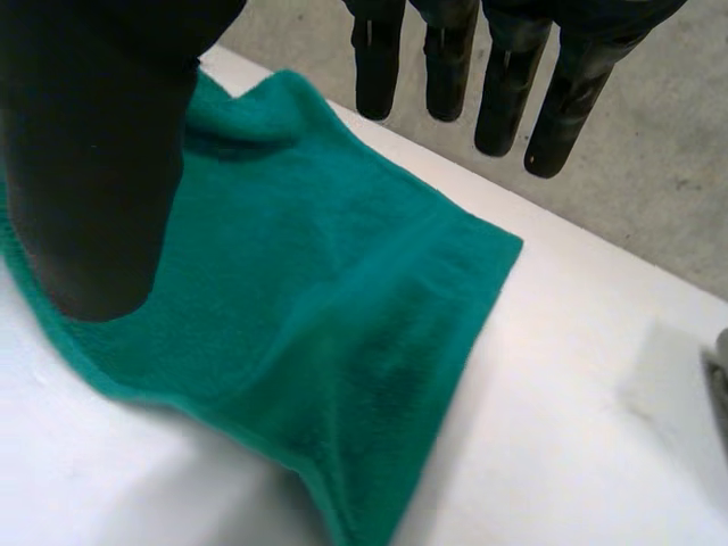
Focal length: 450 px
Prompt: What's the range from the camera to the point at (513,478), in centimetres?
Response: 22.2 centimetres

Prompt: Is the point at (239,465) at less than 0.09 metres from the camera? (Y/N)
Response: N

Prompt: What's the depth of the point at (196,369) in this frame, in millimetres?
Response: 209 millimetres

